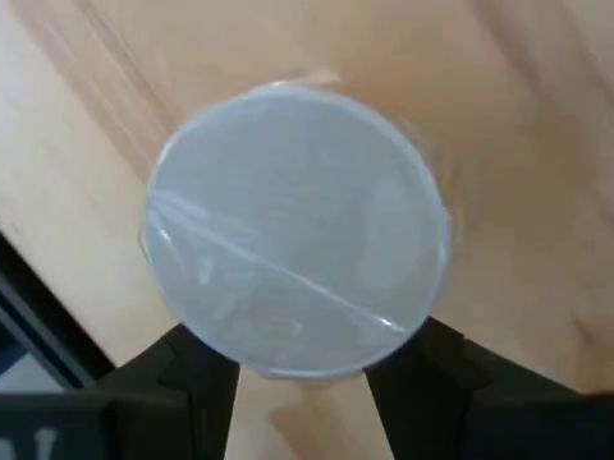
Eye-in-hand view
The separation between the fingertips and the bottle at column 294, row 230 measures 5.5 centimeters.
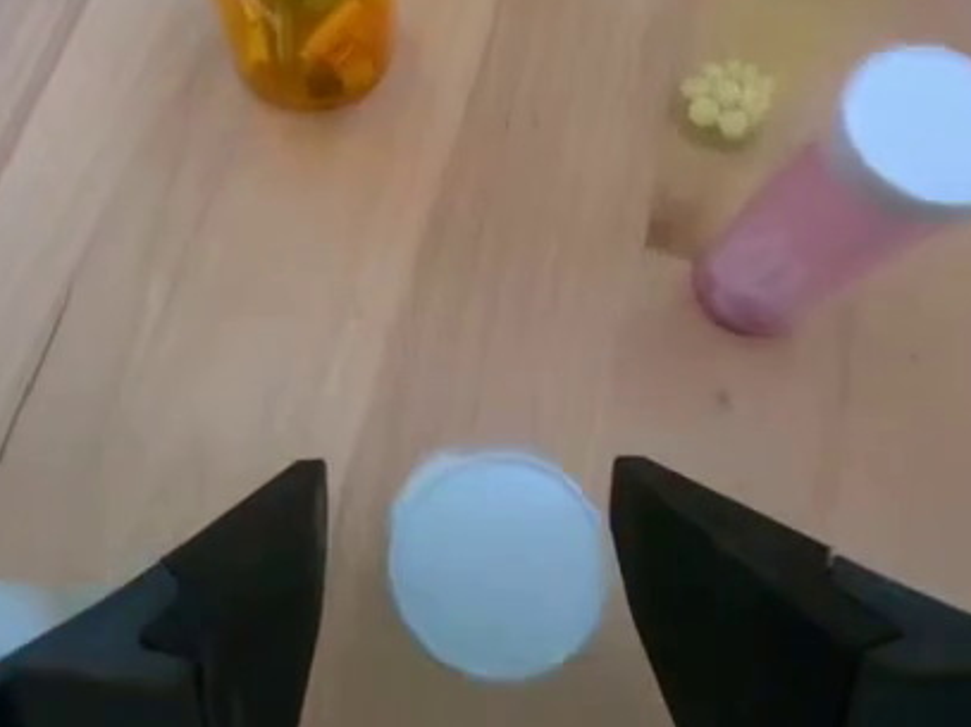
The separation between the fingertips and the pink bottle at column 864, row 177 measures 7.1 centimeters.
